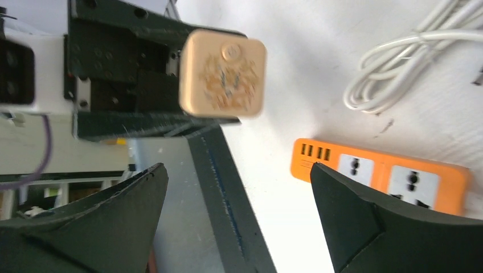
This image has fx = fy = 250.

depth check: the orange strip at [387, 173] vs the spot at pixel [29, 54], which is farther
the orange strip at [387, 173]
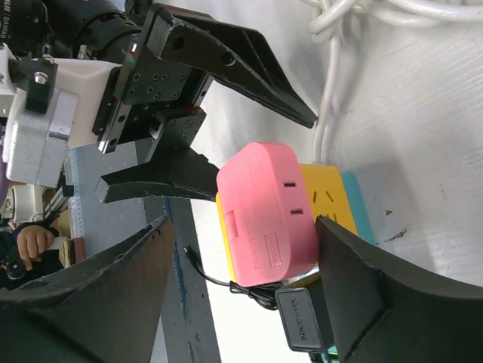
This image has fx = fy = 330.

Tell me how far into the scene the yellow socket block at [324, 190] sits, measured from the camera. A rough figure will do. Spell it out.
eighteen centimetres
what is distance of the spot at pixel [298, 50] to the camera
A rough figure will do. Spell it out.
twenty-seven centimetres
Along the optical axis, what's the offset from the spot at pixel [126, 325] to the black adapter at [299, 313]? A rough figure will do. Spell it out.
nine centimetres
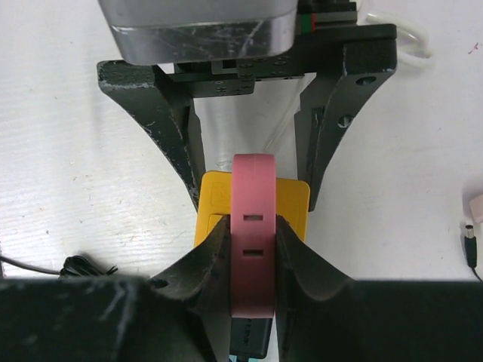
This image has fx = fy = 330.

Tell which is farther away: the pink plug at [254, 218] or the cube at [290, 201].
the cube
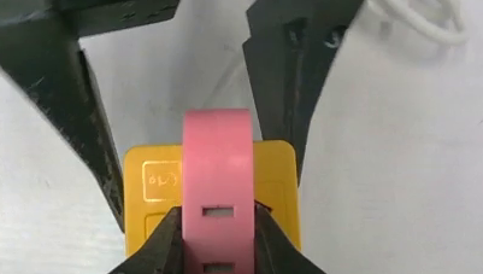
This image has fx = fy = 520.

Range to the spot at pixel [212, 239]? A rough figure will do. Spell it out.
eleven centimetres
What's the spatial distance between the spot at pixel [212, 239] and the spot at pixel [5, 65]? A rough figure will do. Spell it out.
seven centimetres
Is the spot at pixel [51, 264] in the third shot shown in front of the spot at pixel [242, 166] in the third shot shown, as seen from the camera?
no
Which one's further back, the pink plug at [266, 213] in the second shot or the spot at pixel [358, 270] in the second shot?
the pink plug at [266, 213] in the second shot
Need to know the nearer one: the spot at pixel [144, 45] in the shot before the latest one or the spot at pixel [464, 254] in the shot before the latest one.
the spot at pixel [144, 45] in the shot before the latest one
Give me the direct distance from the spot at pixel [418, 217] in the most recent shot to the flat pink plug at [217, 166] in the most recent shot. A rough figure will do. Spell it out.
nineteen centimetres
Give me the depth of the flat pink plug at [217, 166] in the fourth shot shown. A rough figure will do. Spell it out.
twelve centimetres
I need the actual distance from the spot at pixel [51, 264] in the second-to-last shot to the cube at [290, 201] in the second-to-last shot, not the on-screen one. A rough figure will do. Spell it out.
twenty-one centimetres
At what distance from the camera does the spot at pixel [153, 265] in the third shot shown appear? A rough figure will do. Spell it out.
twenty-seven centimetres
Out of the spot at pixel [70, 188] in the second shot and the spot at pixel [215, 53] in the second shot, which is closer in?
the spot at pixel [215, 53] in the second shot
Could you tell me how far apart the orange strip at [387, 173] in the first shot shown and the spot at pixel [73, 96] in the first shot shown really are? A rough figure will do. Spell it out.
twenty-seven centimetres
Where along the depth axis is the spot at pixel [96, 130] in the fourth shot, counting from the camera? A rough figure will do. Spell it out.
fifteen centimetres
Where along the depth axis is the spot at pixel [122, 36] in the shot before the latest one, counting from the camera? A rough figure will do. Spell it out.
seven centimetres
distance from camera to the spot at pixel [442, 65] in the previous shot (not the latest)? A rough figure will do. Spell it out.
twenty-five centimetres
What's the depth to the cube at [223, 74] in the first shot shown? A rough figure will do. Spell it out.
sixteen centimetres
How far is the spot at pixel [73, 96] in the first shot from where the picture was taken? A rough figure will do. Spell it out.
nineteen centimetres
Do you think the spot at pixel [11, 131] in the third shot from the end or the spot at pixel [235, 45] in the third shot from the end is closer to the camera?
the spot at pixel [11, 131] in the third shot from the end
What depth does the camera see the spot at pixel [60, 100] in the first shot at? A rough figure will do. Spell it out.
eighteen centimetres
